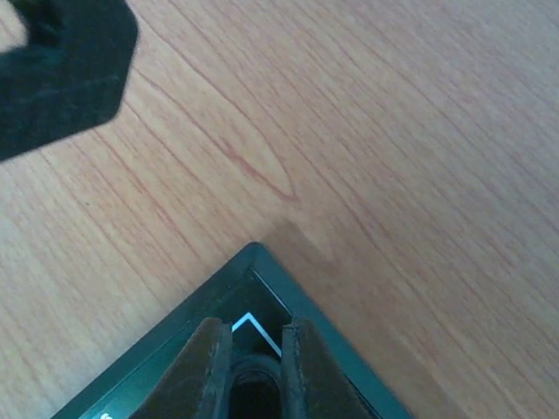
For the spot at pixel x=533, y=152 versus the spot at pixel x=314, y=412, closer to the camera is the spot at pixel x=314, y=412.
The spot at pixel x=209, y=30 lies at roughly 0.157 m from the camera.
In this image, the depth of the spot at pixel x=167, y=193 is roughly 0.151 m.
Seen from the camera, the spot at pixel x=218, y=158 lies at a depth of 0.151 m.
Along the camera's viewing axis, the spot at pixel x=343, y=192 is 0.145 m out.
